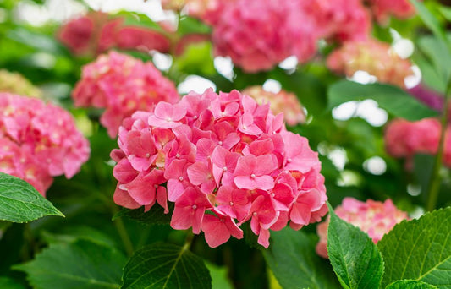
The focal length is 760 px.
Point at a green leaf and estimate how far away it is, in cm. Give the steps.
Pixel: (381, 97)
Edges: (329, 87), (437, 112)
Apparent size = √((437 − 329)² + (112 − 87)²) = 111 px
Actual size ≈ 11.0 cm
Depth = focal length × actual size / apparent size = 760 × 11.0 / 111 = 75.3 cm
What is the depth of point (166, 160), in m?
0.517
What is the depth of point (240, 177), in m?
0.511
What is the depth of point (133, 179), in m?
0.529
